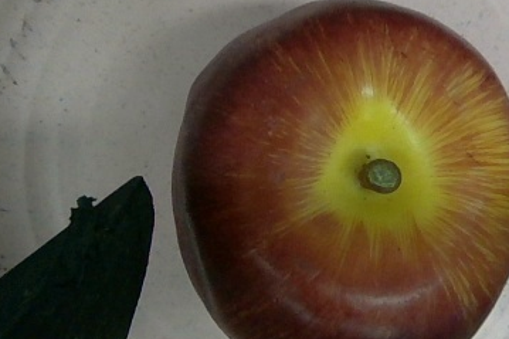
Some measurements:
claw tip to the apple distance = 9 mm
